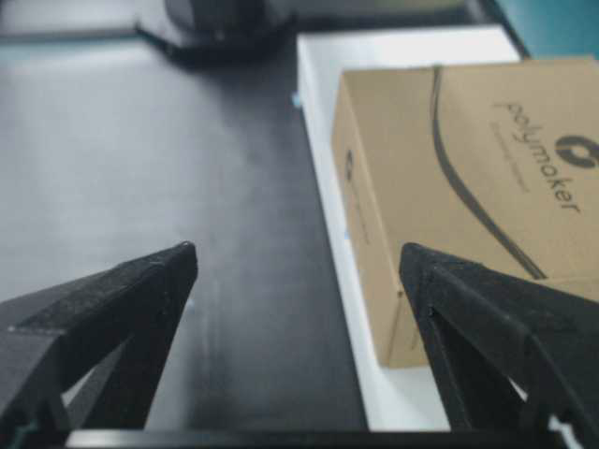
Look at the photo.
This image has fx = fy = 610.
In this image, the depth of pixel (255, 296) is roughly 47.8 centimetres.
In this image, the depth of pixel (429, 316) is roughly 13.5 centimetres.
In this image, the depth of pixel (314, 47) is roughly 65.8 centimetres.
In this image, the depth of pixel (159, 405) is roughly 41.5 centimetres.
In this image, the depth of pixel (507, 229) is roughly 36.3 centimetres.
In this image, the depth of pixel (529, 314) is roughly 9.5 centimetres.
